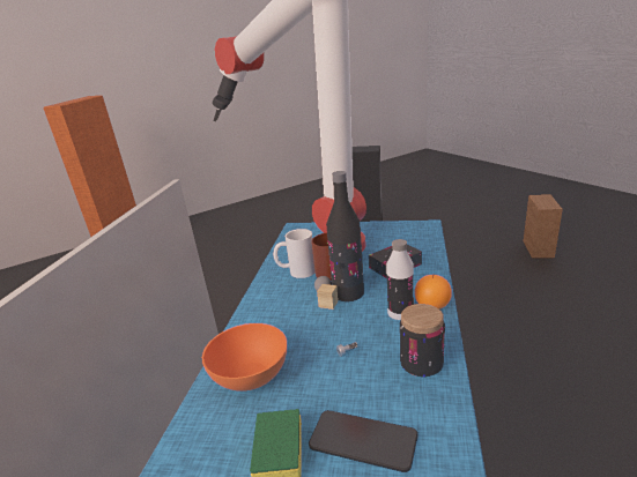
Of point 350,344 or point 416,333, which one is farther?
point 350,344

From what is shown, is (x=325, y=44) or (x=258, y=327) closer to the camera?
(x=258, y=327)

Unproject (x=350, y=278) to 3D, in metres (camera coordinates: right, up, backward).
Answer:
(0.074, -0.093, -1.002)

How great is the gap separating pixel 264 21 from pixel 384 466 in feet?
3.503

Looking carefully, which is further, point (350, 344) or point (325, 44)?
point (325, 44)

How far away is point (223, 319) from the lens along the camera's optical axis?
210.8 cm

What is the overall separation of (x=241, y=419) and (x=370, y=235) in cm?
74.1

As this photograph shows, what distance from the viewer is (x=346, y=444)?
26.15 inches

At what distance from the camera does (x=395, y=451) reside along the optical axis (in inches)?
25.33

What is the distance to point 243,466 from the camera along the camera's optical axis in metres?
0.659

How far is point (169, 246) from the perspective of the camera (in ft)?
4.698

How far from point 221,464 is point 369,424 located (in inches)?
9.25

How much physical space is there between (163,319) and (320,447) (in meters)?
0.876

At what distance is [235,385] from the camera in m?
0.750

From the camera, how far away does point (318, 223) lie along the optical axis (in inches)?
48.40

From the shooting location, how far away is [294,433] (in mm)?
665

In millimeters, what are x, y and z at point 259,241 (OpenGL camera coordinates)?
(-380, -25, -2860)

